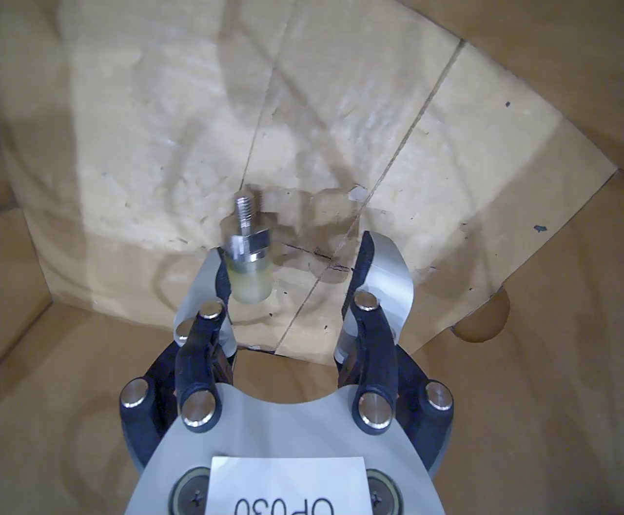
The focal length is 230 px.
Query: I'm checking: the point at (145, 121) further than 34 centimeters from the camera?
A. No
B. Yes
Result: B.
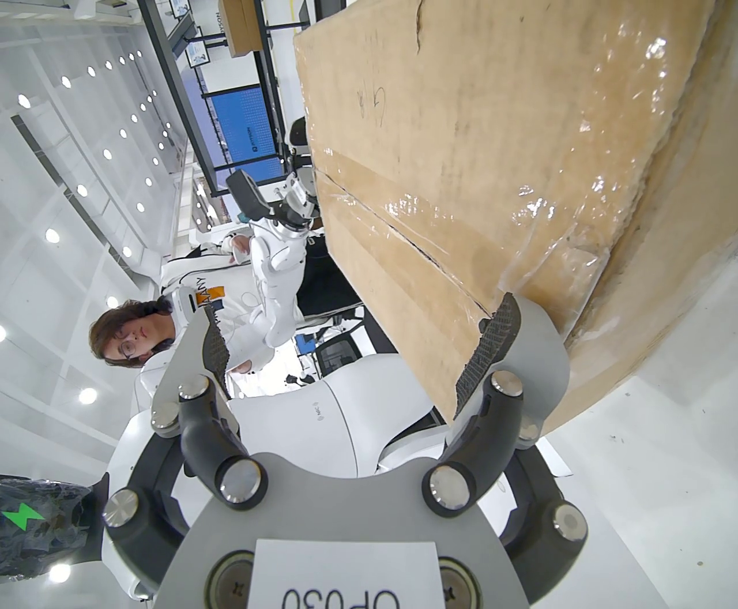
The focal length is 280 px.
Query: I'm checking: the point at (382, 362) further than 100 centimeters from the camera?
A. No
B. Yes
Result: A.
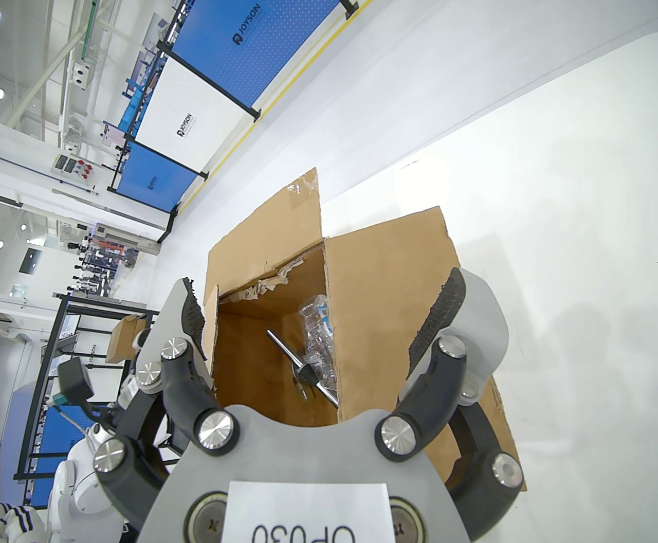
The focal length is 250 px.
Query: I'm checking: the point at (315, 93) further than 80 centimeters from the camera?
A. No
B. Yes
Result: B.
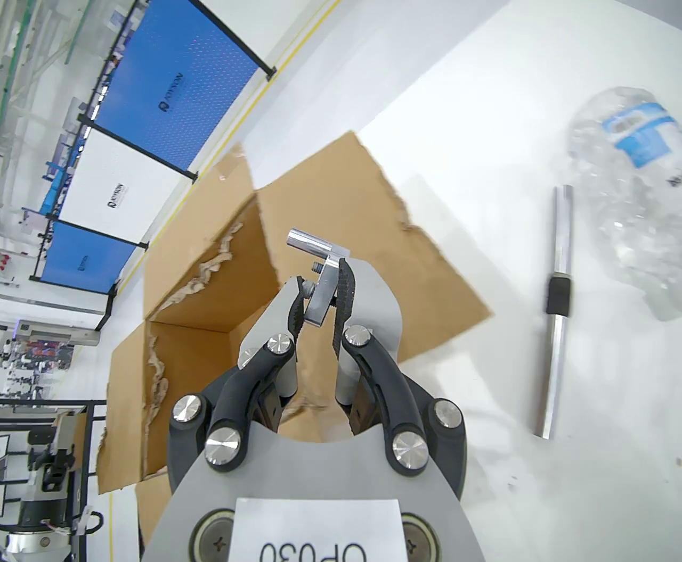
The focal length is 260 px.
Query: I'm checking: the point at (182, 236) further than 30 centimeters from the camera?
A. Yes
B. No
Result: A.
